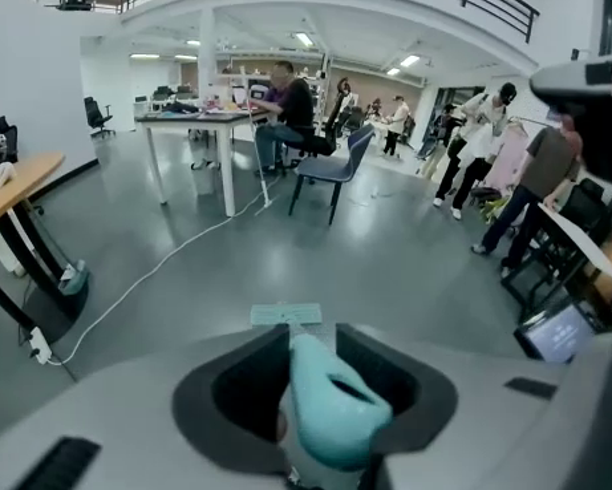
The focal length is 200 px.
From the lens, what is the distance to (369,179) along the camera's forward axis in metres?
2.586

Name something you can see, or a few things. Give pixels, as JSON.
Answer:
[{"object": "teal grip", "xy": [336, 407]}]

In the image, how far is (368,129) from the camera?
1243 mm

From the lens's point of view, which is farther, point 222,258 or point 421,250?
point 421,250

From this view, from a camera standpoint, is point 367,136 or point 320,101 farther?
point 320,101

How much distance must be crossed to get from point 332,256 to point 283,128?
146.6 centimetres

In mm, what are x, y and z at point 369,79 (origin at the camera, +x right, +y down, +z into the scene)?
(1950, -5145, 4833)

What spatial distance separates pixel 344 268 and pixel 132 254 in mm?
1374

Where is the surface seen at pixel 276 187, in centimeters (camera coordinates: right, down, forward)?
(-30.3, -58.3, 198.6)

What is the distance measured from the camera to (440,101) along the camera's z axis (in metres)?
4.554

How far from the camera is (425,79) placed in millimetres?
4536

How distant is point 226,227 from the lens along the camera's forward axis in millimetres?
1409

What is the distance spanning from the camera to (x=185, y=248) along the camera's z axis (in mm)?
1190

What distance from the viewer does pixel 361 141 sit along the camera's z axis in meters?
1.113

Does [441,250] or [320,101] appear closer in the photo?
[441,250]

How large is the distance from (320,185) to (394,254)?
1.168 m

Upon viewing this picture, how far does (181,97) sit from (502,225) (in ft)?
24.697

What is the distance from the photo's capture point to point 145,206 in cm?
146.7
